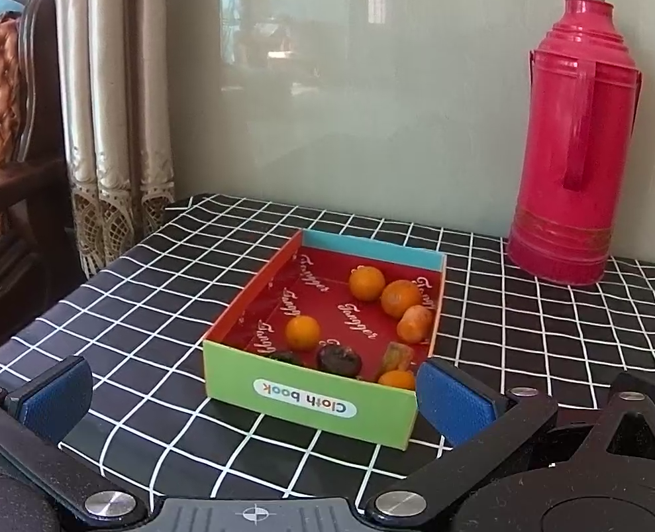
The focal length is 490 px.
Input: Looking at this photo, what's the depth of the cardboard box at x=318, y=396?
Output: Around 33.7 cm
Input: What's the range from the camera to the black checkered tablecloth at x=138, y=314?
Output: Around 47.0 cm
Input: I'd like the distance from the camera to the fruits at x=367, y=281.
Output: Around 50.8 cm
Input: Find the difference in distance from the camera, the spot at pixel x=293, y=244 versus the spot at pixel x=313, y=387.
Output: Around 18.8 cm
